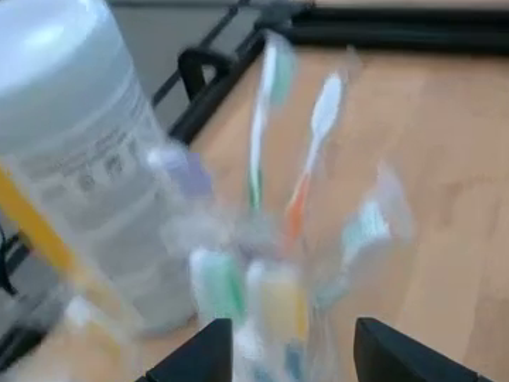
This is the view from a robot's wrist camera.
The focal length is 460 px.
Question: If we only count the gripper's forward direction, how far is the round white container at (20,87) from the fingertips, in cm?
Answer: 10.7 cm

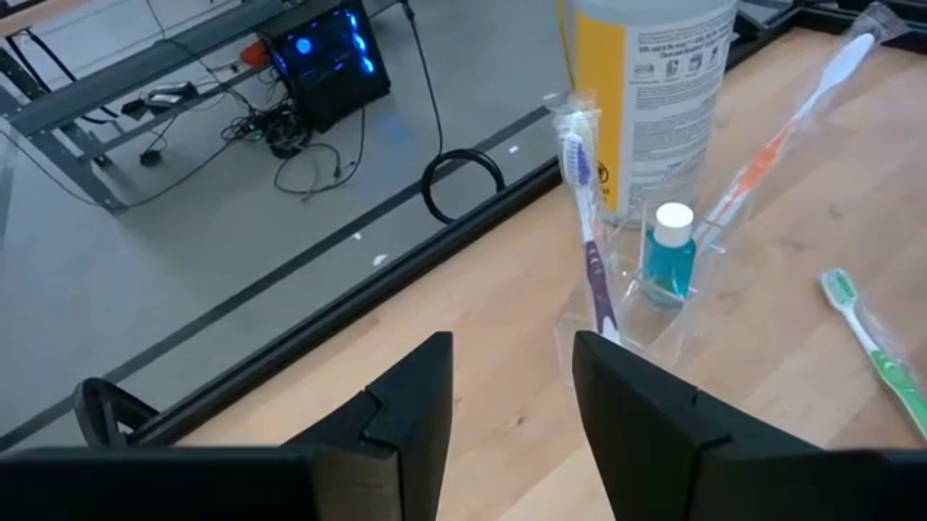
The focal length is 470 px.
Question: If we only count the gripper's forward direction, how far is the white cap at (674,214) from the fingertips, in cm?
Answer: 20.0 cm

